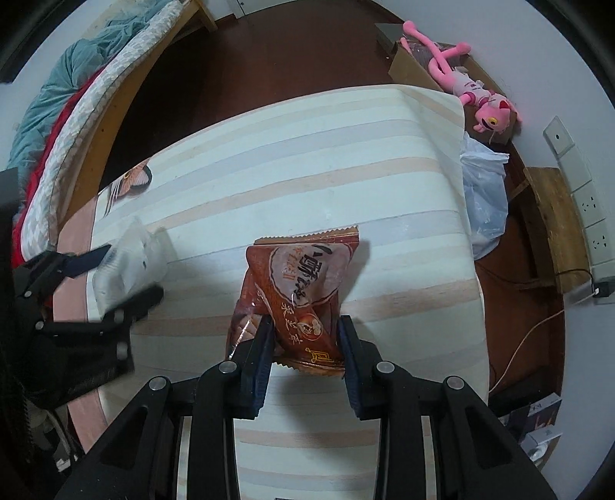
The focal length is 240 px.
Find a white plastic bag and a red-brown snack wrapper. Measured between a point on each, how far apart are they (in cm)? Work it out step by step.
White plastic bag: at (483, 165), depth: about 39.7 cm
Red-brown snack wrapper: at (293, 278), depth: about 10.6 cm
Gap in the image plane: about 47.1 cm
Depth gap = 39.7 - 10.6 = 29.1 cm
Total distance = sqrt(gap in the image plane^2 + depth gap^2) = sqrt(47.1^2 + 29.1^2) = 55.4 cm
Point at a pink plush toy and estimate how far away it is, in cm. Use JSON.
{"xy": [464, 90], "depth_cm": 37.3}
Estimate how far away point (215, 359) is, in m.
0.146
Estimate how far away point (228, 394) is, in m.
0.065
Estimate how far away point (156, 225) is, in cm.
18.0
